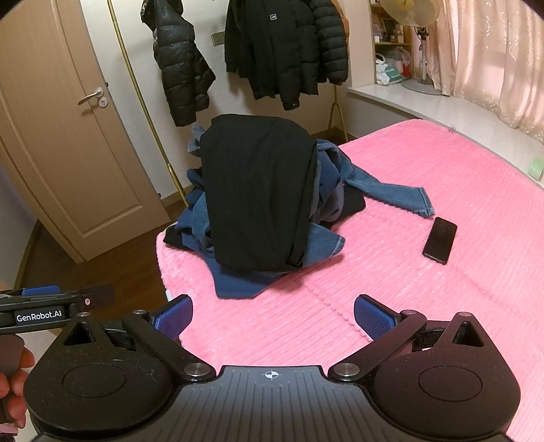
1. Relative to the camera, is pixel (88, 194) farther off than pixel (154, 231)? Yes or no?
no
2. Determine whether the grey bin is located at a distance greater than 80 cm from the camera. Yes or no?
not in view
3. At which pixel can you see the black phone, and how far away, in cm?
(440, 239), 60.9 cm
